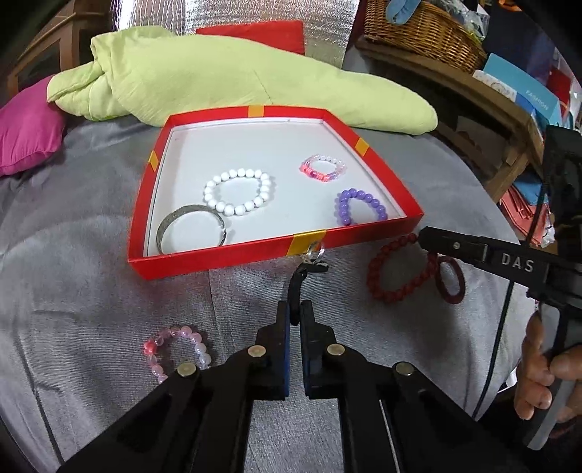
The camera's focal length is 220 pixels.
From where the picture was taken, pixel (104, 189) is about one hundred ninety-eight millimetres away.
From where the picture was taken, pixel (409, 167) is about three hundred twenty-five millimetres away.
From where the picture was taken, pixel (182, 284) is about one hundred fifty-three millimetres away.
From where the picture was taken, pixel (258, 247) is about one hundred fifty-seven millimetres away.
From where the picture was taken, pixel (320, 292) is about one hundred sixty-five millimetres away.
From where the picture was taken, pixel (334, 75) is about three hundred twenty-eight millimetres away.
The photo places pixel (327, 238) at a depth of one hundred seventy-three millimetres.
